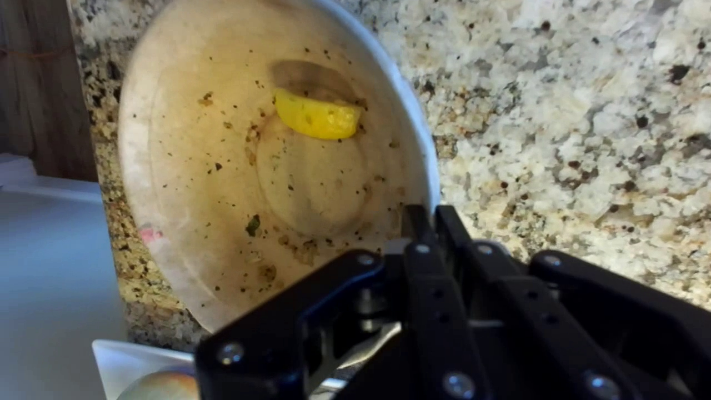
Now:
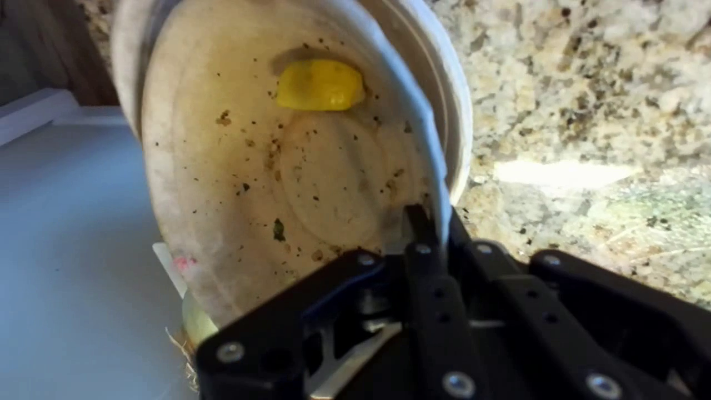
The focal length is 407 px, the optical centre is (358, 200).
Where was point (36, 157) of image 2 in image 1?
out of view
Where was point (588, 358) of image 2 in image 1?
on the gripper
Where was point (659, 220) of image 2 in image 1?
hidden
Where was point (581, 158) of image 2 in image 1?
hidden
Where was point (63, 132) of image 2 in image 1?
[11, 199]
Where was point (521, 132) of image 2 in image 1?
hidden
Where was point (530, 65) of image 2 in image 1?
[475, 219]
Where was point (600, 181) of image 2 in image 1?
hidden
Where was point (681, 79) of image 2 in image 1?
[594, 247]
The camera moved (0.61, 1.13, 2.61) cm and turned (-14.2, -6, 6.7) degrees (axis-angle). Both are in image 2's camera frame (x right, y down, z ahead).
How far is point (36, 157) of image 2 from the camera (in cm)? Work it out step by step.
Match in image 1: out of view, so can't triangulate
Depth ≈ 115.7 cm
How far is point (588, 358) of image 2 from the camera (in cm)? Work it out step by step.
Match in image 1: it moves with the camera, so can't triangulate
Depth ≈ 7.4 cm
